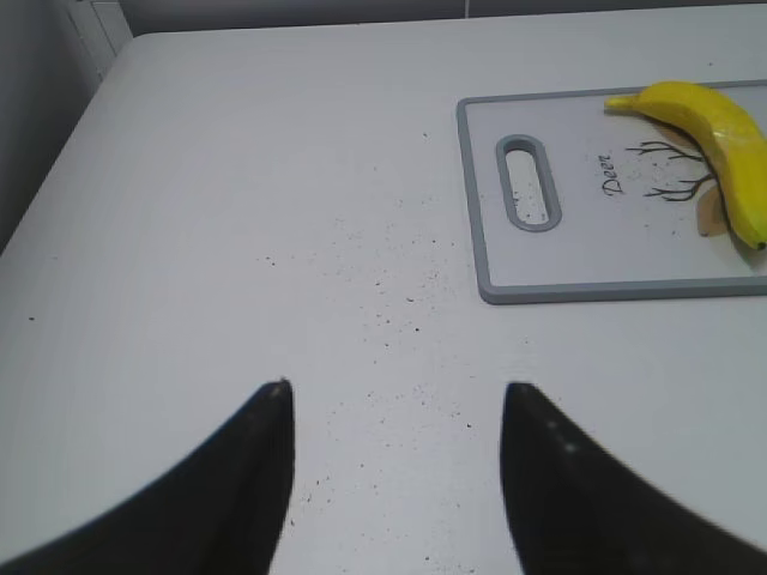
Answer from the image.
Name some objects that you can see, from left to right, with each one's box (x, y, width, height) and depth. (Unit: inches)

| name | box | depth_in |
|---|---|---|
| gray cutting board | [458, 80, 309, 224] | 16.6 |
| yellow banana | [605, 81, 162, 168] | 17.2 |

